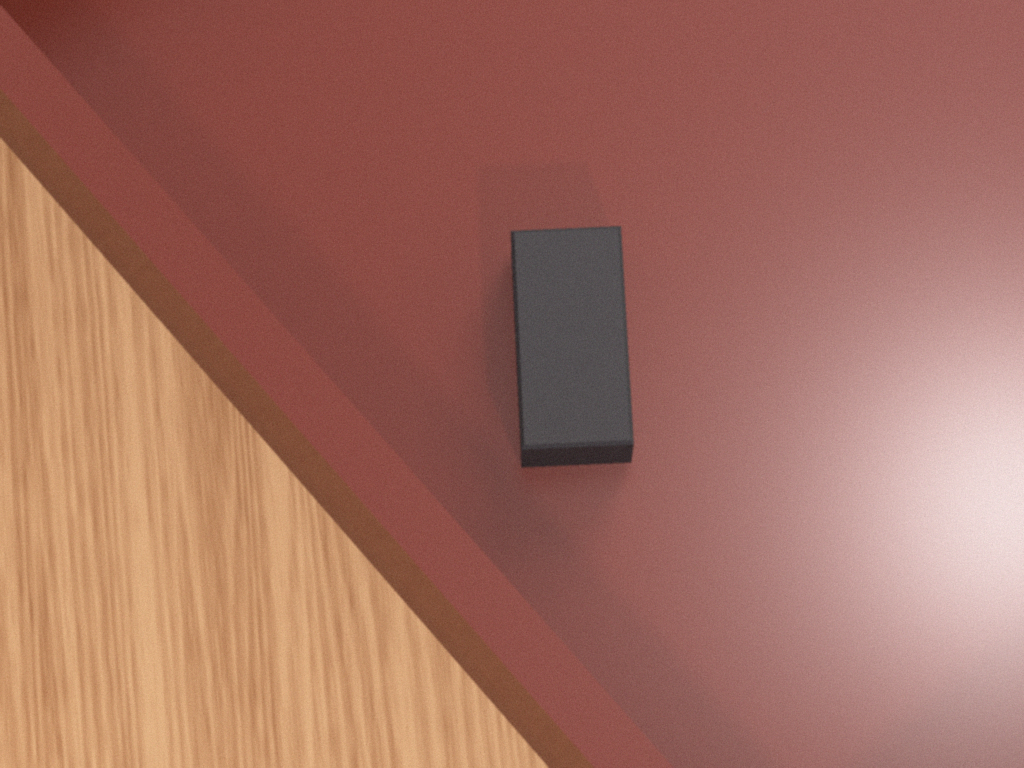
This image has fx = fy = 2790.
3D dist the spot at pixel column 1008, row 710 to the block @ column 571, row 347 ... 138 millimeters
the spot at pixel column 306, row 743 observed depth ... 681 millimeters
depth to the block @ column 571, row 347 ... 684 millimeters
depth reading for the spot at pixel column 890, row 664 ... 682 millimeters
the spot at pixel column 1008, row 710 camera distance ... 679 millimeters
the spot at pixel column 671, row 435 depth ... 698 millimeters
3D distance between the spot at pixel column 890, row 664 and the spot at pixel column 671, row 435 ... 78 millimeters
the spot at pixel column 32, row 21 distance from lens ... 731 millimeters
